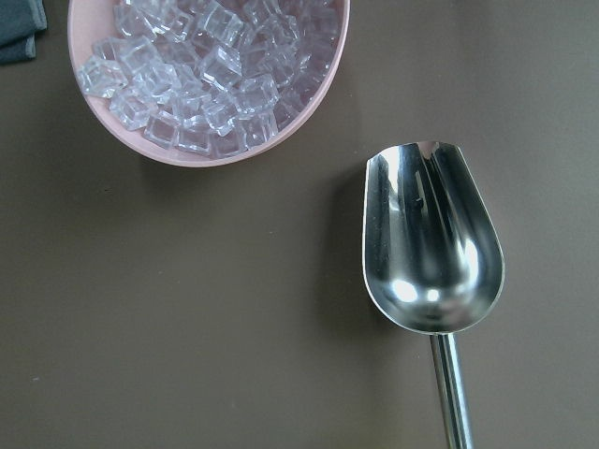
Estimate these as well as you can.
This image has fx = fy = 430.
Camera distance of the point at (57, 273)? (Unit: m) A rough figure will do.
0.42m.
Which is at a greater distance from the camera, the point at (178, 386) or the point at (528, 214)?
The point at (178, 386).
Report the depth value at the point at (263, 33). (Unit: m) A rough figure will do.
0.35m.
From this vantage point, how far off is the point at (32, 156)? (Unit: m) A rough figure will do.
0.42m.
